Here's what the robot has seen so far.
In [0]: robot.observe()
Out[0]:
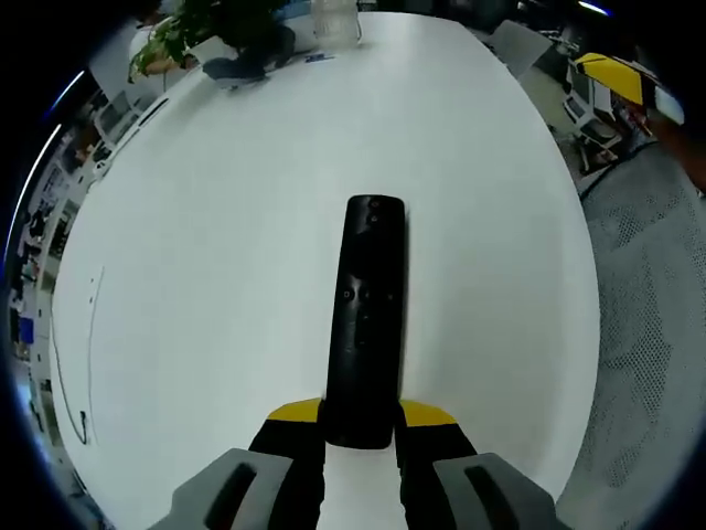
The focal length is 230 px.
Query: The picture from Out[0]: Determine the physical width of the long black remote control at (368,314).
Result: around 3.8 centimeters
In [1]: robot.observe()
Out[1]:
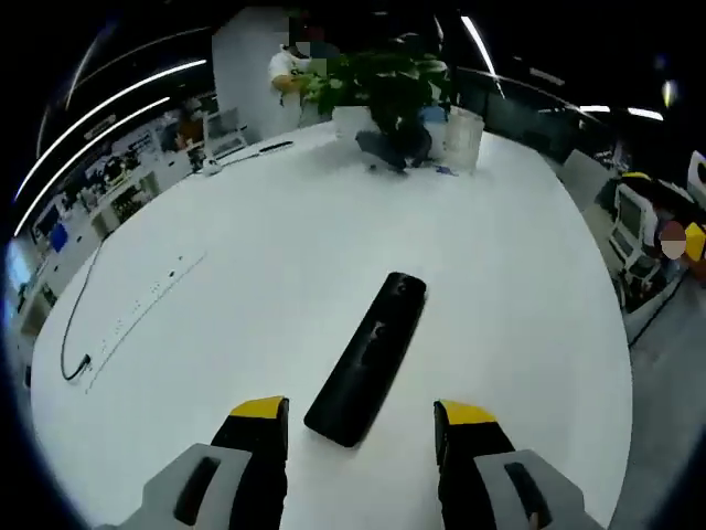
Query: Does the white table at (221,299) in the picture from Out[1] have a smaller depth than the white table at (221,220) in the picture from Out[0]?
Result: no
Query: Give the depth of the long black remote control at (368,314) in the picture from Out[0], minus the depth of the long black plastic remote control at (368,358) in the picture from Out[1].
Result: -4.1 centimeters
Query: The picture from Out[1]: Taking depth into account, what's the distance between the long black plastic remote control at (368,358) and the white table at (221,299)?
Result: around 16.9 centimeters
